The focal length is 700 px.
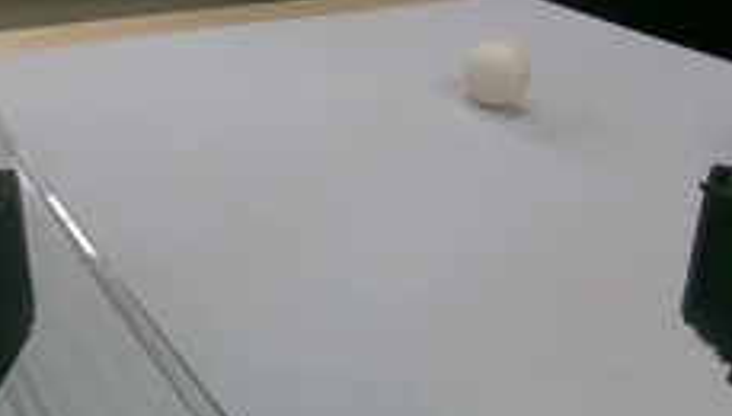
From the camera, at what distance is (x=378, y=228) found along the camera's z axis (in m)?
0.30

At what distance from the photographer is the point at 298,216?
0.30m

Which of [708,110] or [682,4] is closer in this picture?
[708,110]

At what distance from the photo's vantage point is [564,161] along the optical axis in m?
0.39

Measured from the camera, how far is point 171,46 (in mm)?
442

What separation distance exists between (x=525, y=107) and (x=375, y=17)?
6.96 inches

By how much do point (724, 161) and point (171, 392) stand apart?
1.282 ft

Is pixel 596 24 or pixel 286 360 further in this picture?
pixel 596 24

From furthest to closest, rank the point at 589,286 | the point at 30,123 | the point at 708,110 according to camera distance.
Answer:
the point at 708,110 → the point at 30,123 → the point at 589,286

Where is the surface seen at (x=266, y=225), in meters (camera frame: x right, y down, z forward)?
(-0.042, 0.007, 0.288)

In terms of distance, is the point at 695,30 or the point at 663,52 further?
the point at 695,30

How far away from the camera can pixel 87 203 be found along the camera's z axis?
27.8 cm

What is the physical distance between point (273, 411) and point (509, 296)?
0.11 meters

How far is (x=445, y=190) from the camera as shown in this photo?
338 mm

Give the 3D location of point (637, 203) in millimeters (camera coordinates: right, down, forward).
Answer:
(132, -3, 359)

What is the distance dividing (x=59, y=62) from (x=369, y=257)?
0.789 ft

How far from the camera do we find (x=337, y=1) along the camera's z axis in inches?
26.92

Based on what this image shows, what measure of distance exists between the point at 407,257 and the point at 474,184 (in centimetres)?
7.9

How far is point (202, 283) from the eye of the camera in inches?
9.79

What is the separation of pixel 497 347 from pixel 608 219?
0.12 m

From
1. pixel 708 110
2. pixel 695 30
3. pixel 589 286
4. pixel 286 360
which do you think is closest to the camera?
pixel 286 360

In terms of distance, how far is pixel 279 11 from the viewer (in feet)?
2.02

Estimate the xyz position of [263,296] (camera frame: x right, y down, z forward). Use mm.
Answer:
(-37, 31, 249)
